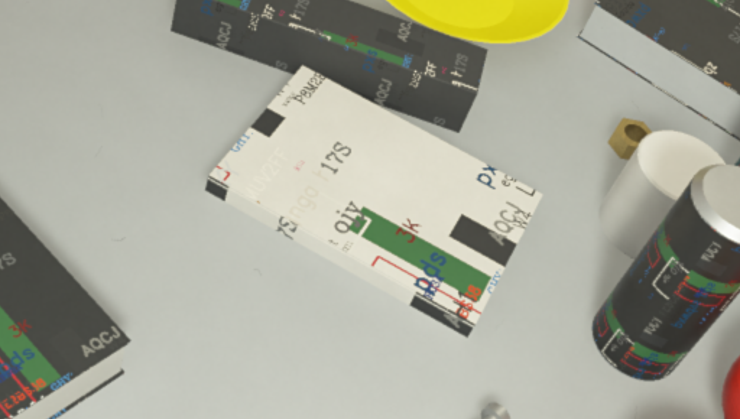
the spot at (x=282, y=32) depth value = 727 mm
Distance (the book seen at (x=724, y=38), the nut seen at (x=627, y=137)) = 132 mm
the spot at (x=675, y=31) to the spot at (x=302, y=116) dist = 294 mm
